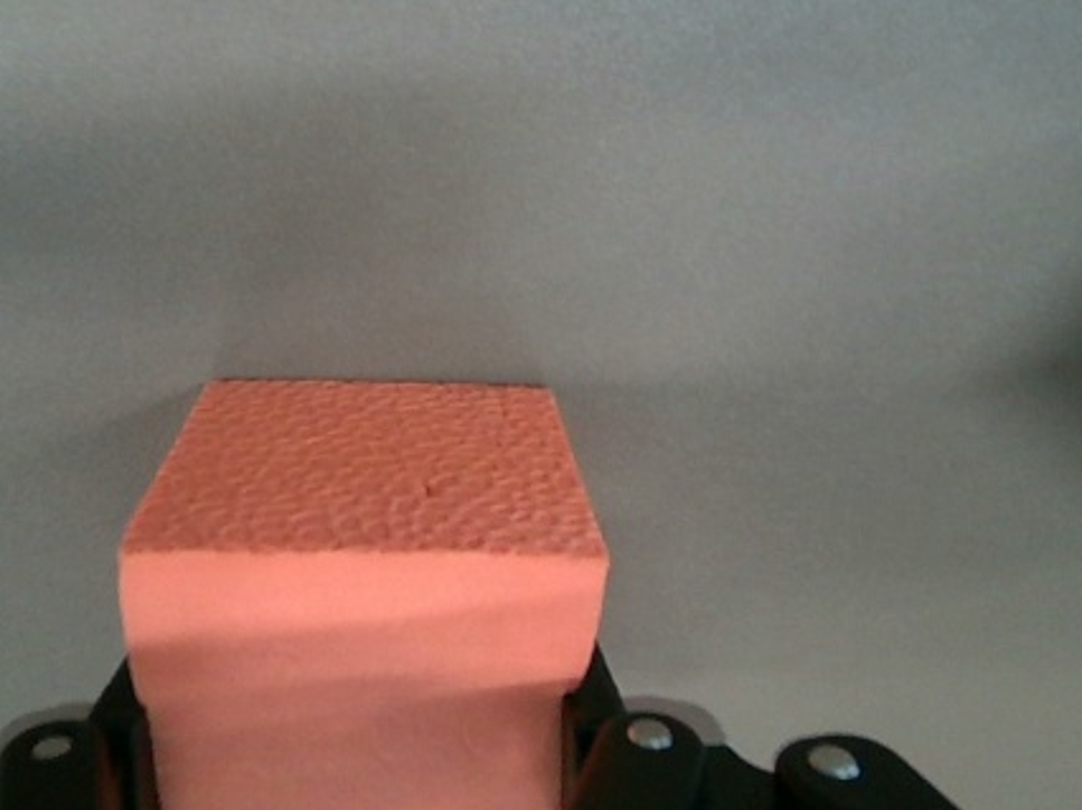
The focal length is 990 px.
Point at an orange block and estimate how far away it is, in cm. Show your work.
Position in the image: (364, 567)
Opposite edges: (125, 636), (593, 636)
Size in the image = 593 − 125 = 468 px
Actual size ≈ 5.9 cm
Distance from the camera = focal length × actual size ÷ size in the image = 990 × 5.9 ÷ 468 = 12.5 cm
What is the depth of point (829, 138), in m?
0.17
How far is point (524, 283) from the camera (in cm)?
17.0
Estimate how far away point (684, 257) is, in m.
0.17
